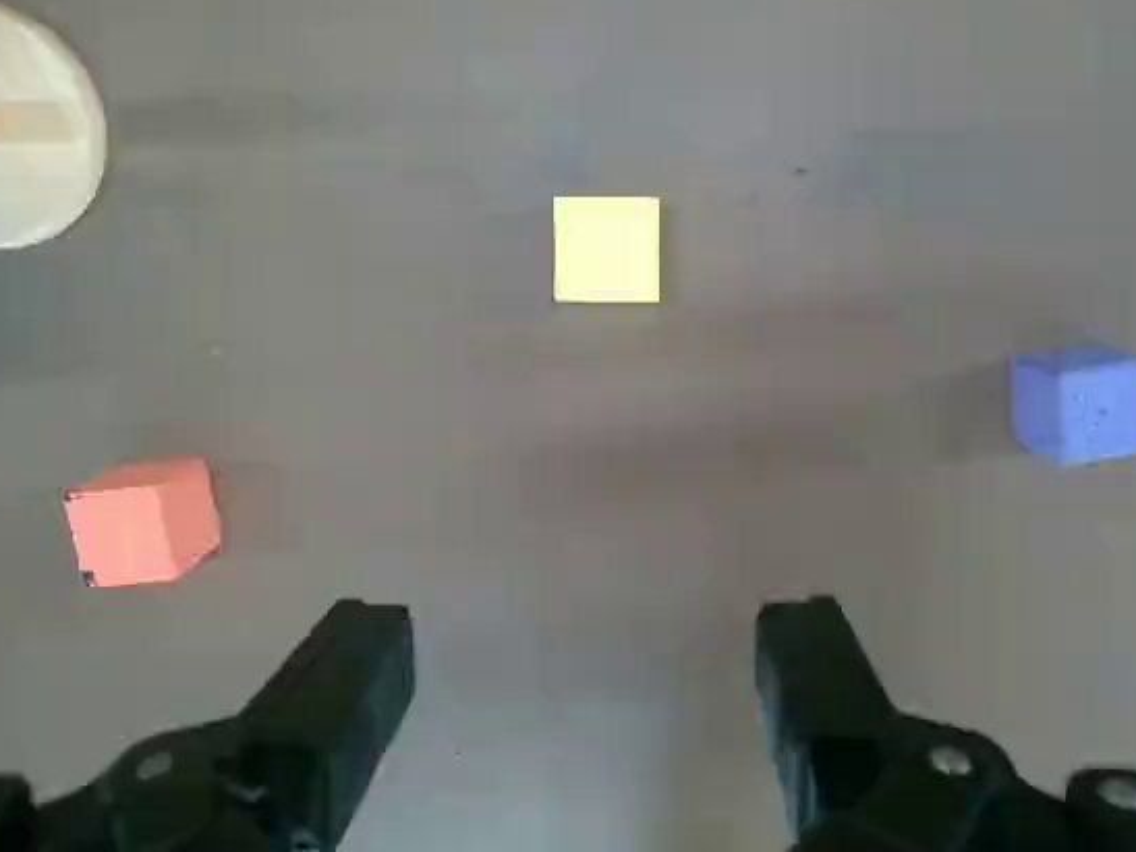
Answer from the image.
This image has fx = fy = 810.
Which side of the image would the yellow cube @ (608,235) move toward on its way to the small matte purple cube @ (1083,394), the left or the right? Right.
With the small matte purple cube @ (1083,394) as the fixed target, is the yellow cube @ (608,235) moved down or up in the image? Down.
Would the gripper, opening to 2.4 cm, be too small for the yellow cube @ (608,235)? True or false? True.
